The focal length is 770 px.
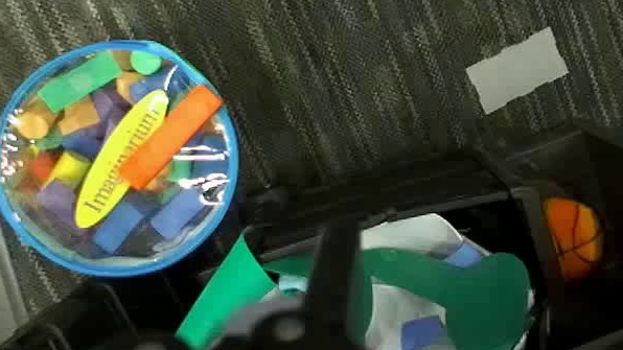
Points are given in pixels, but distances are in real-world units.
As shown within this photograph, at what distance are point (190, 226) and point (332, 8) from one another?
1.613 feet

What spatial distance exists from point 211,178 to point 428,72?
0.491m

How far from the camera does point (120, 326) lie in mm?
1185

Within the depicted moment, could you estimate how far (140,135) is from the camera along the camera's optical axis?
1141mm

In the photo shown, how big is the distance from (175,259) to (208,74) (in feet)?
1.357

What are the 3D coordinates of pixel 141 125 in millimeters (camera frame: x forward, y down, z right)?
(1139, -70, -236)

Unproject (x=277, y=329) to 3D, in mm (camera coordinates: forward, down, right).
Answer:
(116, 23, -5)

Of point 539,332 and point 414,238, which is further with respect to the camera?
point 414,238

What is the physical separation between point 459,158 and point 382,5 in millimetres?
354

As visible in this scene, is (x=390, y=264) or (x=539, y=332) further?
(x=390, y=264)

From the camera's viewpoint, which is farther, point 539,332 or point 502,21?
point 502,21

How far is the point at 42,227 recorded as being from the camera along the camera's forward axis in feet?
3.802

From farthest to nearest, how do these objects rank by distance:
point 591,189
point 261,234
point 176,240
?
point 591,189 > point 176,240 > point 261,234

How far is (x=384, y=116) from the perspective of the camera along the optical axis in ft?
4.712

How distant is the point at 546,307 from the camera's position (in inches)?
34.83

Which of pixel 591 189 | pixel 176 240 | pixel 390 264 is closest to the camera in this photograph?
pixel 390 264

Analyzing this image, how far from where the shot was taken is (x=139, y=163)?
1.146 meters

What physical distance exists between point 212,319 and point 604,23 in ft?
3.104

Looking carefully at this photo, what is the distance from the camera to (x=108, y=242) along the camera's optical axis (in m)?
1.172

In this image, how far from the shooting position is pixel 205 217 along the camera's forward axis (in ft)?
3.774

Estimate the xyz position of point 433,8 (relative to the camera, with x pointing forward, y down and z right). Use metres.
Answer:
(1.403, -0.309, 0.226)

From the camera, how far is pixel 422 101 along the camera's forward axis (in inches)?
56.47

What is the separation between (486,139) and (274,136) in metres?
0.404
